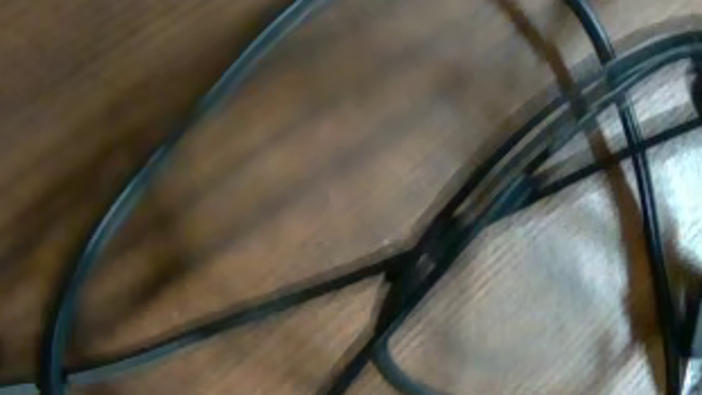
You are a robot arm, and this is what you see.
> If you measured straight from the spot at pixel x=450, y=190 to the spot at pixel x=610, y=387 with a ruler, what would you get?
6.2 cm.
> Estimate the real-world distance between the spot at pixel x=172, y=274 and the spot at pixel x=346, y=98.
4.5 cm.
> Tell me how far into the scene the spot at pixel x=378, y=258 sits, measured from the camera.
14.6 cm.
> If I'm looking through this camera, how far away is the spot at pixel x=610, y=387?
16.4 cm.
